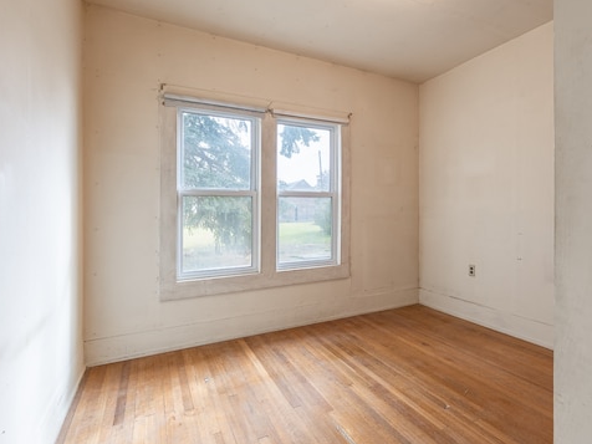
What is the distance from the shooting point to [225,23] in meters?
2.65

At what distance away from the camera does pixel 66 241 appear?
195cm

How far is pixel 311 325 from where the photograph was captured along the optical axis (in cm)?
311

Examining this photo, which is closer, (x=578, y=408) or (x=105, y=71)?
(x=578, y=408)

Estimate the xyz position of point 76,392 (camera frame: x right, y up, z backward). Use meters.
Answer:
(-1.33, -1.05, -2.05)

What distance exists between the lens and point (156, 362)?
2.45m

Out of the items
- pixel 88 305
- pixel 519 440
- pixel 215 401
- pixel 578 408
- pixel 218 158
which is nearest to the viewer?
pixel 578 408

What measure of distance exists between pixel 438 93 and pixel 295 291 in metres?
2.67

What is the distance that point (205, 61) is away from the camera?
2.80m

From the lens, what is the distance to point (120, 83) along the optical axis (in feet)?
8.40

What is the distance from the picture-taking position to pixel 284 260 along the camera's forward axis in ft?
10.3

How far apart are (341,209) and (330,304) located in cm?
99

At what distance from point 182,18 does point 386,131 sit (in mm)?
2178

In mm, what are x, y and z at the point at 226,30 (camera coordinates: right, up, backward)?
(-551, 1582, -2760)

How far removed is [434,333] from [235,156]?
2430 mm

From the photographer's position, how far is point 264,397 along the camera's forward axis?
6.22 feet

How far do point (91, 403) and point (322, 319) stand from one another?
6.35ft

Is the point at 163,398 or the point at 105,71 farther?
the point at 105,71

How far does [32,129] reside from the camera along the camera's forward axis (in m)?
1.43

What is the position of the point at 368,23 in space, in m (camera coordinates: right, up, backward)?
(0.60, 1.60, -2.58)

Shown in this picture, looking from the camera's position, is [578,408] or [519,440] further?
[519,440]

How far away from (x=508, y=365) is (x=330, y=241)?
1882 mm

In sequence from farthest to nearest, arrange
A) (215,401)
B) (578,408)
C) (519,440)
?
(215,401) > (519,440) > (578,408)
